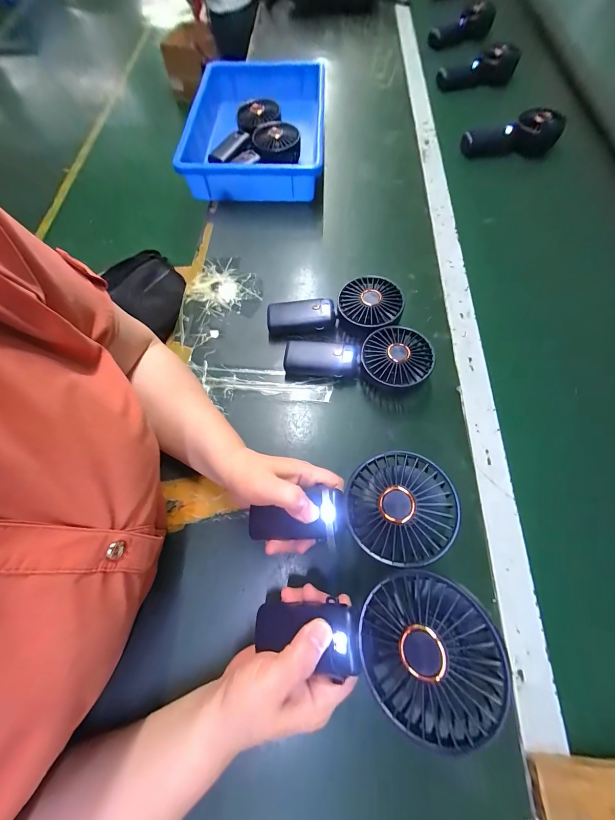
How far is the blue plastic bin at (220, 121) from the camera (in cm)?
56.5
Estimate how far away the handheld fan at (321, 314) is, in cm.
40.8
